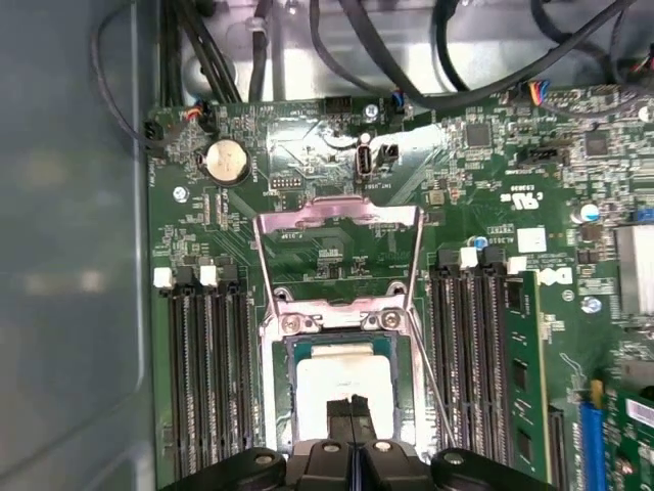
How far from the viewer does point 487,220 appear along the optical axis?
0.20 metres

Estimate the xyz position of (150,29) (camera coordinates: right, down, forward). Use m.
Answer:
(-0.091, -0.115, 0.209)

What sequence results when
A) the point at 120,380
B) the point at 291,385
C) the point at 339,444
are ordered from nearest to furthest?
the point at 339,444 → the point at 120,380 → the point at 291,385

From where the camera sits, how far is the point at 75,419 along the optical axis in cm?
13.6

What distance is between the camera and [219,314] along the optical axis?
0.621ft

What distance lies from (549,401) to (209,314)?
0.17 meters

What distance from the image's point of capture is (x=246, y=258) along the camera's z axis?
195mm

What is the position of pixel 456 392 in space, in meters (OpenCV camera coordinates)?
(0.061, 0.067, 0.189)

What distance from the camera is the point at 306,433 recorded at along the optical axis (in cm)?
18.3

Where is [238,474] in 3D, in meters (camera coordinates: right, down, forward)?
(-0.020, 0.051, 0.091)

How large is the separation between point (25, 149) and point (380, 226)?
0.14 meters

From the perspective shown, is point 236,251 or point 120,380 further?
point 236,251

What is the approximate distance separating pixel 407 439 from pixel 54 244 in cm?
16.6

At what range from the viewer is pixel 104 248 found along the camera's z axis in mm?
161

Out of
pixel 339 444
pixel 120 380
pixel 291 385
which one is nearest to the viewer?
pixel 339 444

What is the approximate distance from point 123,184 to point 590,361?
0.23 metres

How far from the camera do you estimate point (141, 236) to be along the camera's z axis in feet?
0.63

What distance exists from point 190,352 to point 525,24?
0.24 metres

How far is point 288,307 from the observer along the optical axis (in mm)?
188

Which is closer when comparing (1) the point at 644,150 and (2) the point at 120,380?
(2) the point at 120,380

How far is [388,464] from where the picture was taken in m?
0.10

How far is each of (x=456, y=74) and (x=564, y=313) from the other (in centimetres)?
12.9

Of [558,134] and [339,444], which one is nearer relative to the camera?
[339,444]
